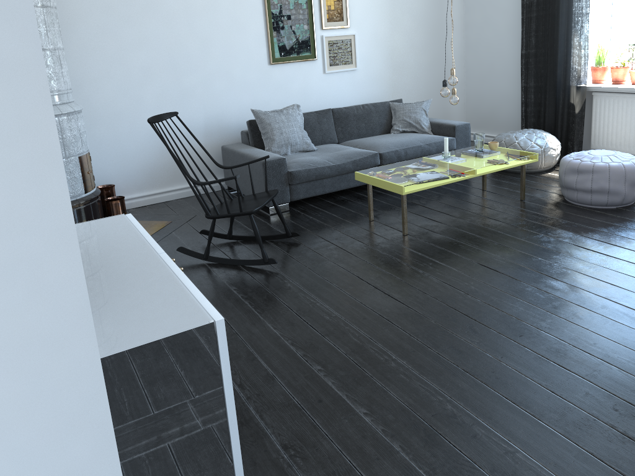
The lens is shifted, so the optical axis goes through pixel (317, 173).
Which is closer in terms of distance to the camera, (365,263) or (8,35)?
(8,35)

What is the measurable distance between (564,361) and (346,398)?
3.19 ft

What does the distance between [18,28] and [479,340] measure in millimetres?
2497

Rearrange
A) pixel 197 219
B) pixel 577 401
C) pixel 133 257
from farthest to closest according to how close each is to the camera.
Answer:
pixel 133 257, pixel 197 219, pixel 577 401

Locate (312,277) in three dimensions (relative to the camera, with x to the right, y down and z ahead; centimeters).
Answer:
(-3, 65, 339)

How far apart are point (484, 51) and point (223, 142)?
3.42 metres

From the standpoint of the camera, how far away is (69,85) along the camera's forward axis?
437cm

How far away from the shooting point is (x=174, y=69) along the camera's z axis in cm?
520

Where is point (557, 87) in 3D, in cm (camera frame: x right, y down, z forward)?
(252, -90, 573)

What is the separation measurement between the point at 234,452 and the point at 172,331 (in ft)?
23.6

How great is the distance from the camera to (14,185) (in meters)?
0.52

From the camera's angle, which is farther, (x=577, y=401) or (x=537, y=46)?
(x=537, y=46)

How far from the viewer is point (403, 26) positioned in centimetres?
644

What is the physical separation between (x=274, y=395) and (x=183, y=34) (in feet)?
12.5

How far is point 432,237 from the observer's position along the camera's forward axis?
390 cm

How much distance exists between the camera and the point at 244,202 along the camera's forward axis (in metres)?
3.82

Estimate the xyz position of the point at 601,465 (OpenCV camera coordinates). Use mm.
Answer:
(938, 966, 1805)

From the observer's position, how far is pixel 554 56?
5.73m

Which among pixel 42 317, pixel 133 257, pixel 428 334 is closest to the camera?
pixel 42 317

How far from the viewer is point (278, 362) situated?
8.28 ft

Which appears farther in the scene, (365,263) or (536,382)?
(365,263)

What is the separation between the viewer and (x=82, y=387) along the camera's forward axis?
582 mm

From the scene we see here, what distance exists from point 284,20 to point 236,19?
1.73ft
